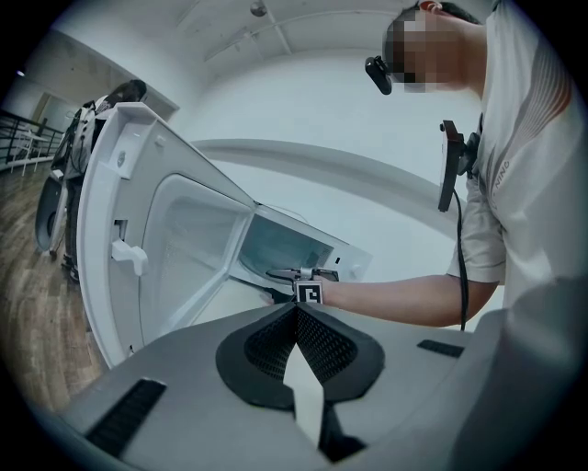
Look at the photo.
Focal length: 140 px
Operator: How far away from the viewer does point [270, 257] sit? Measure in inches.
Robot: 26.1 inches
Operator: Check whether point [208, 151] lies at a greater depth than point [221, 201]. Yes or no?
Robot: yes
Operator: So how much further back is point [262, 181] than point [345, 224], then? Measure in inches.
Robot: 9.6 inches
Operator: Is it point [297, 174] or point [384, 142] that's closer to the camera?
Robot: point [384, 142]
